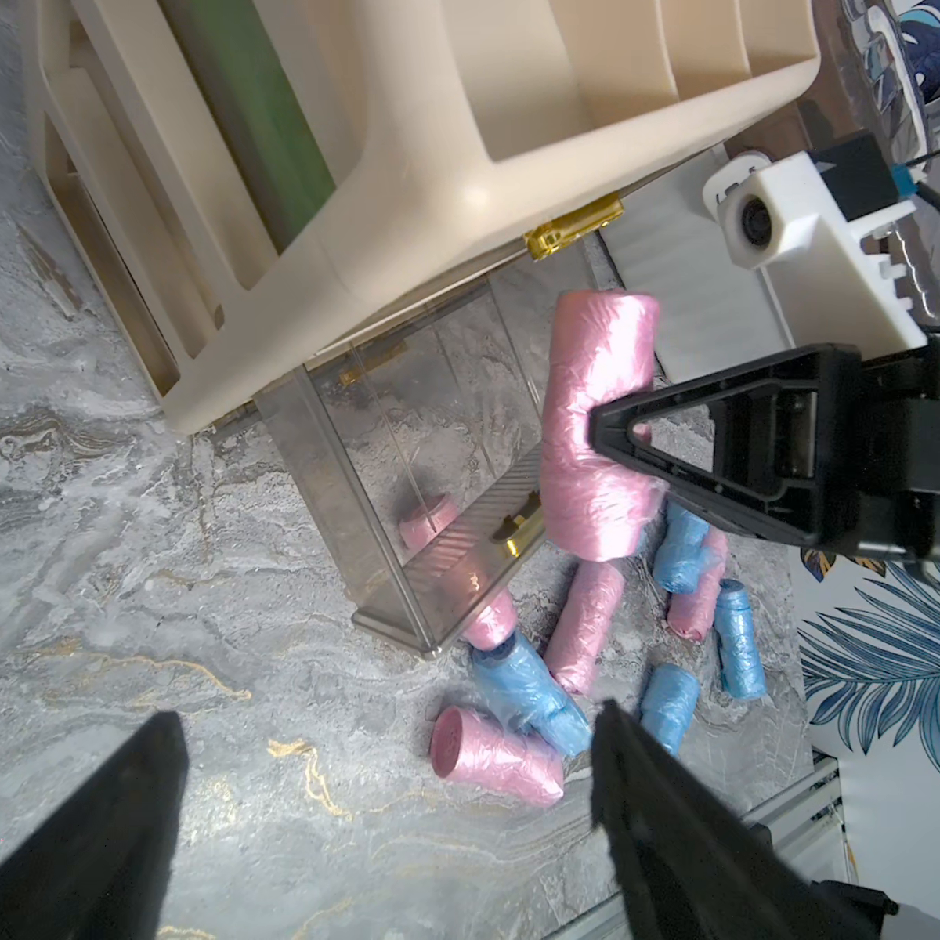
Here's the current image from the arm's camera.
**What left/right and up/down correction puts the beige organizer at (433, 106) dead ahead of the jaws, in centimeters?**
0.7 cm to the right; 9.6 cm up

**how far till the fingertips are even with the beige organizer at (433, 106)
[centimeters]**
4.0 cm

